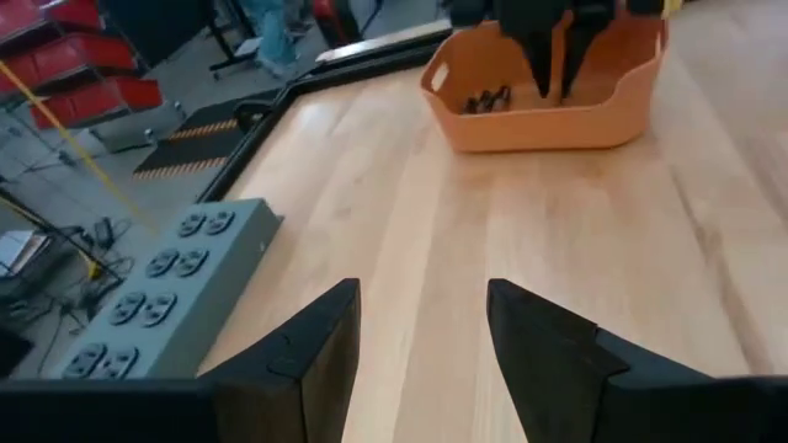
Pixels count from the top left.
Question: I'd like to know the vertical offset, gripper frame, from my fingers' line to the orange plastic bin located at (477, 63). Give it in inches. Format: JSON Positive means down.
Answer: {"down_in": -2.9}

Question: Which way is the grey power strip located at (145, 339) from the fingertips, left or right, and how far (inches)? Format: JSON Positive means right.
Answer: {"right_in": -8.3}

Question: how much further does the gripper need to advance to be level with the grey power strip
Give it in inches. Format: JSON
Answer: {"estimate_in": 6.5}

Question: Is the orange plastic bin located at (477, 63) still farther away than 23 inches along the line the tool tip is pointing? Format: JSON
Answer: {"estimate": false}

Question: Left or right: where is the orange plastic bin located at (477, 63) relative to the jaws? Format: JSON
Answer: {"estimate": "right"}

